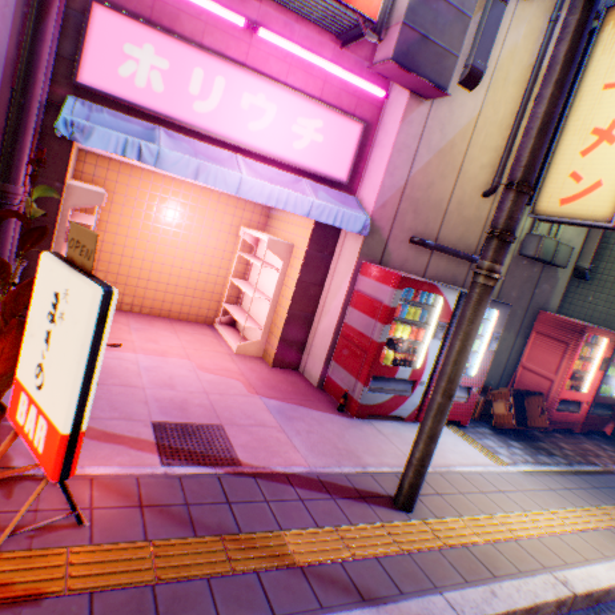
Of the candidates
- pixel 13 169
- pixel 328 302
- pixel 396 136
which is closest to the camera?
pixel 13 169

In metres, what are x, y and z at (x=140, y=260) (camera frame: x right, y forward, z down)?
(-2.95, 7.33, -0.85)

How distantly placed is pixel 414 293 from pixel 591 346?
4736mm

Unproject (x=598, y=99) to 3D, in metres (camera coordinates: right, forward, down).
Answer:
(4.42, 6.55, -3.20)

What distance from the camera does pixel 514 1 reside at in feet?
20.5

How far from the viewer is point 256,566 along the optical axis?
300 cm

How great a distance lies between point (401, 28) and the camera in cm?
509

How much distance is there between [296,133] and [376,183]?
4.50 feet

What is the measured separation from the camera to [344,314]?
21.5 feet

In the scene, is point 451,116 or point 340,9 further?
point 451,116

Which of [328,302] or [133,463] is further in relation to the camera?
[328,302]

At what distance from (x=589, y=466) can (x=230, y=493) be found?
20.2 feet

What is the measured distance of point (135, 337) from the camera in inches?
252

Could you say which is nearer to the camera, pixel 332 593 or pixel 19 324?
pixel 19 324

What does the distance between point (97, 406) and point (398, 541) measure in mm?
3099

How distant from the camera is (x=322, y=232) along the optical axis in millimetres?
6682

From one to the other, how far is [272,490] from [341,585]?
3.29 feet

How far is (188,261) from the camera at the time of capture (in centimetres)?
772

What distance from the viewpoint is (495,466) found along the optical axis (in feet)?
19.5

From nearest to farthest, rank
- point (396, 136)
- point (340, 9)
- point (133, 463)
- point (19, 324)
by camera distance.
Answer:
point (19, 324) < point (133, 463) < point (340, 9) < point (396, 136)

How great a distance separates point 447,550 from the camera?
3870 mm

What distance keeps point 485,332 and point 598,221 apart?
7.31 ft

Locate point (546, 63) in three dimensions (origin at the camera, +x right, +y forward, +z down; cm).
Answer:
(384, 686, -396)
